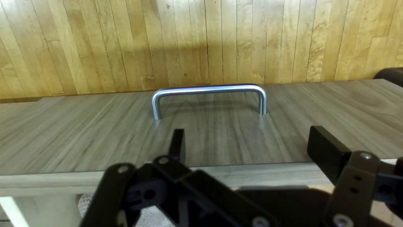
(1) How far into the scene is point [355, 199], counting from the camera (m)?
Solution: about 0.080 m
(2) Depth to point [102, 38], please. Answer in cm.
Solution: about 95.3 cm
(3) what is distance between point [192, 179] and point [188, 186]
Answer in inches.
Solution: about 0.2 in
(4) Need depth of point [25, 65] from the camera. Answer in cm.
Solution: about 100.9 cm
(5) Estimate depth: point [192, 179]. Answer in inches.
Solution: about 3.7 in
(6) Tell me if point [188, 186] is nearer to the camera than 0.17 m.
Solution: yes
